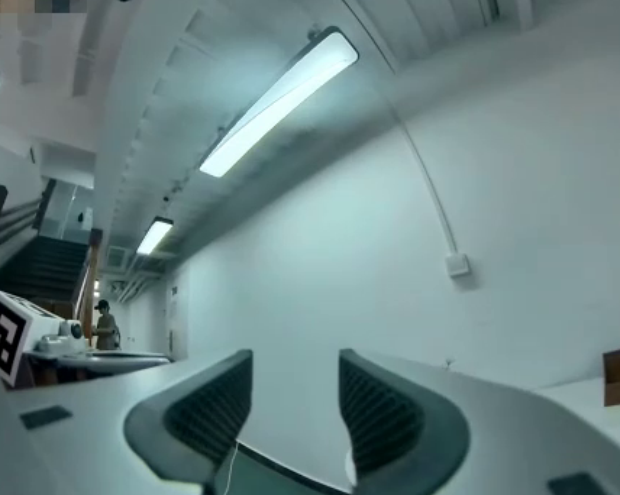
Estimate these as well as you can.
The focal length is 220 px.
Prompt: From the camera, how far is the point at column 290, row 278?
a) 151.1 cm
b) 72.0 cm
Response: a)

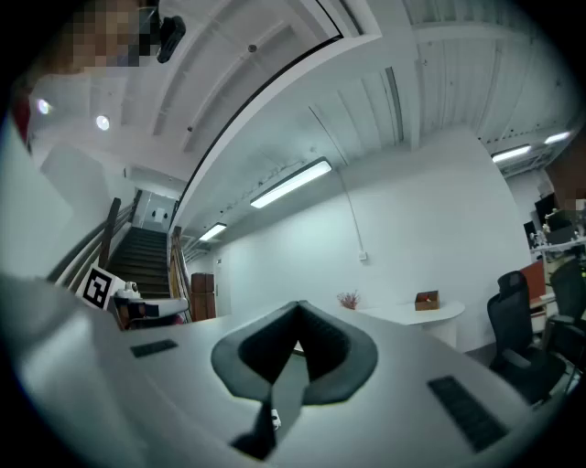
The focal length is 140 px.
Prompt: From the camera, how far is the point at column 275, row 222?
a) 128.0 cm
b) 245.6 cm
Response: b)

